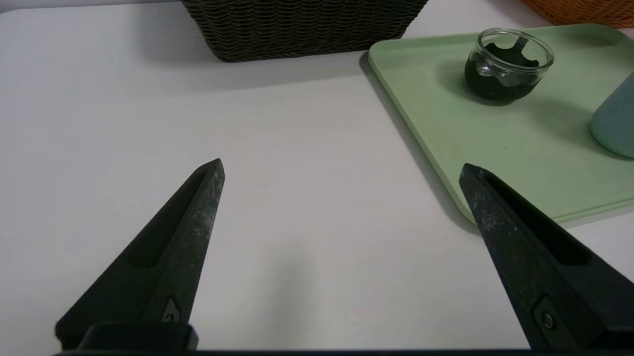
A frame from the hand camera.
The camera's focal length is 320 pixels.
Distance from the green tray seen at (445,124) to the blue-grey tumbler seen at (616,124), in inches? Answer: 6.0 inches.
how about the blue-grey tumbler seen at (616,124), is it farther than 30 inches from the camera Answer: No.
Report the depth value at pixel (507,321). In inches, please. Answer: 8.3 inches.
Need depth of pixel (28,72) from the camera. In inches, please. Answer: 13.2 inches.
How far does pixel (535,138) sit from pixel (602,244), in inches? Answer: 4.5 inches.
